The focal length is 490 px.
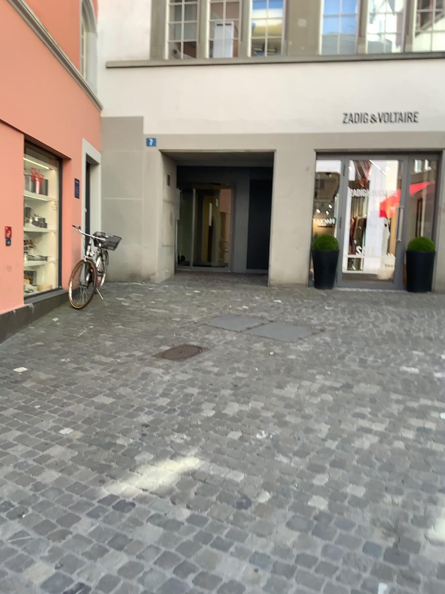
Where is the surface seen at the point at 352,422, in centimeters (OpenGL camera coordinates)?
(84, -82, -321)

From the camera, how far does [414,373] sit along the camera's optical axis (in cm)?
411

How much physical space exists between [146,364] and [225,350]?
0.82 meters

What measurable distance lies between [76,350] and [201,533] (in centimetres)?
298

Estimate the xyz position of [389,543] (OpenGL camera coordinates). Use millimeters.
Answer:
(696, -1037, -2072)

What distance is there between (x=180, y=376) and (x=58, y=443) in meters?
1.34

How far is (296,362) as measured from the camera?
14.6 ft

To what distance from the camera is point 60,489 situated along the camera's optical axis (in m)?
2.45

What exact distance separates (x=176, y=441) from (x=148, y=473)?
38 centimetres

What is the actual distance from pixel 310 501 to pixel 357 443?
688 millimetres

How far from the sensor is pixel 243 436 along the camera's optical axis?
9.91 ft

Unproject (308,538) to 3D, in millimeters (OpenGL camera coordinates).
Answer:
(360, -1031, -2098)

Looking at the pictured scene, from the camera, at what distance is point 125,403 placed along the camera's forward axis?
3504 mm

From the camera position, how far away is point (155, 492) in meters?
2.42

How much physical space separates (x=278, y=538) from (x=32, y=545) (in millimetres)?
1025

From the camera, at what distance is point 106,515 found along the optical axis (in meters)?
2.24

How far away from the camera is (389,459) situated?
2736 mm

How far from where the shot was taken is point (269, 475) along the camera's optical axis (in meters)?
2.58
